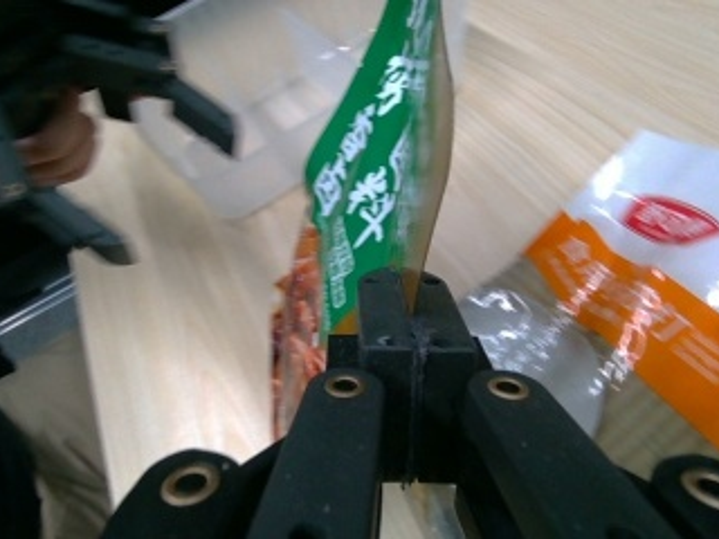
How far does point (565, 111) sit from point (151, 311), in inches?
12.3 inches

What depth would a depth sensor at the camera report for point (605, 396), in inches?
7.4 inches

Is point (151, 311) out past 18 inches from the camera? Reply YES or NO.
NO

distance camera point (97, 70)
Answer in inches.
8.4 inches

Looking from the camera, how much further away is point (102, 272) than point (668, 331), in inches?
6.5 inches

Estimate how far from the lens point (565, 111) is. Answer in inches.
13.4 inches

